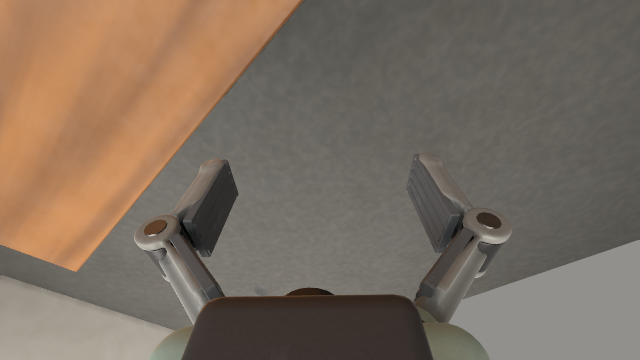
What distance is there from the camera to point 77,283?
1989 mm

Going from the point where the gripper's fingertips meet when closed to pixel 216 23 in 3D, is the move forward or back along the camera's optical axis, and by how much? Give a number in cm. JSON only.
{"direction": "forward", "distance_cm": 5.0}

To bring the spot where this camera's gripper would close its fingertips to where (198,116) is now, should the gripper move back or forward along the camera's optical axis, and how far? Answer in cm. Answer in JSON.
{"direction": "forward", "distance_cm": 9.6}

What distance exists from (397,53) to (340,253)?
128.1cm

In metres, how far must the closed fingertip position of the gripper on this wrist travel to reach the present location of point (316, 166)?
1.14

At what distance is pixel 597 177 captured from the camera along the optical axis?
51.63 inches

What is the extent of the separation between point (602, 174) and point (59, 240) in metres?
2.09

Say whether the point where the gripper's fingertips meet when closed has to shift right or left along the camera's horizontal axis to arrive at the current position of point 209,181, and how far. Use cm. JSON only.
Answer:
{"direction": "left", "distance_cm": 5.2}

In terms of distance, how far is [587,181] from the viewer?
1328 millimetres

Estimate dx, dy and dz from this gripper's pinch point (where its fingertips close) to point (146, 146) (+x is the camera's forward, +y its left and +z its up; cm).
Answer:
(11.6, 17.8, 3.1)

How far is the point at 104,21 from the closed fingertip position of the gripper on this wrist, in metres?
0.21

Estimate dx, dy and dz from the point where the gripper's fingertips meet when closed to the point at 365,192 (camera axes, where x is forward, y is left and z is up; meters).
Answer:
(1.245, -0.254, -0.073)

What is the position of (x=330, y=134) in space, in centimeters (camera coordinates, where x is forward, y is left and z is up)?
(116.0, -4.9, 21.4)

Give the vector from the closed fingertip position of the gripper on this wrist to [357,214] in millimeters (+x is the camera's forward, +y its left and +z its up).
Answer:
(1354, -226, -211)

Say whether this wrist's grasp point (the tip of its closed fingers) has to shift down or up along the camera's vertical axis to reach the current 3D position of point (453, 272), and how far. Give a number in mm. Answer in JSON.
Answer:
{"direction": "down", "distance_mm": 31}

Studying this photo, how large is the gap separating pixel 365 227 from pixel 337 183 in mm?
406

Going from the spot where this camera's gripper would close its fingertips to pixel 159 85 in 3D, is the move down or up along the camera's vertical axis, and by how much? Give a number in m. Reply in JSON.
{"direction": "up", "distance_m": 0.079}

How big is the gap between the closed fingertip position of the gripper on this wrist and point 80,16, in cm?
22.0

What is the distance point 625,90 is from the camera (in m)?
1.03

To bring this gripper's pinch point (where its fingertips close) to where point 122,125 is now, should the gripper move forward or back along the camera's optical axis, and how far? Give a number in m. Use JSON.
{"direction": "forward", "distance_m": 0.102}
